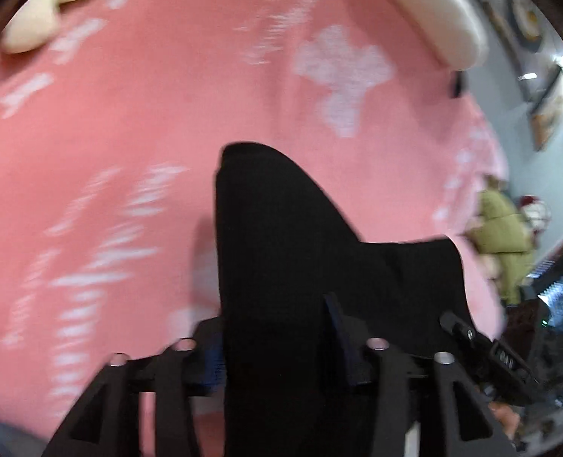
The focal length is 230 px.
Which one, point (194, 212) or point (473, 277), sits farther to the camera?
point (473, 277)

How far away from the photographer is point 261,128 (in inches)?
15.55

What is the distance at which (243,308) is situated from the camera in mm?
118

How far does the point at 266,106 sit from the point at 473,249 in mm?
1114

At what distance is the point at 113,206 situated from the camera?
18.0 cm

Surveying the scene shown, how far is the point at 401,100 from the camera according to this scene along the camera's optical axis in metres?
0.513

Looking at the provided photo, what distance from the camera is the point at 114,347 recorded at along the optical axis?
120 mm

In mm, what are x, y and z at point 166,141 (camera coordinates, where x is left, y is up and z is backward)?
(154, 120, -275)

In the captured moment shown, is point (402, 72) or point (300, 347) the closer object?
point (300, 347)

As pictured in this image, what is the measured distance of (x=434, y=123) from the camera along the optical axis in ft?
1.891

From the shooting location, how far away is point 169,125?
0.295m

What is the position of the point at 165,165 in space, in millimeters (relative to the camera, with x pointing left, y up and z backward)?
(138, 78, -248)

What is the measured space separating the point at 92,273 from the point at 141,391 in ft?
0.421

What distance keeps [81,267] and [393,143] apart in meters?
0.668

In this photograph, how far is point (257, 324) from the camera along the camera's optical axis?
11.3cm

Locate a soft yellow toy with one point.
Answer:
[32, 30]

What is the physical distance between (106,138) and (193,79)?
193 millimetres

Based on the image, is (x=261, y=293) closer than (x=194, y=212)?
Yes

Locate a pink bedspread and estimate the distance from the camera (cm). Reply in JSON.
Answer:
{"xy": [126, 120], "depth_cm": 24.8}
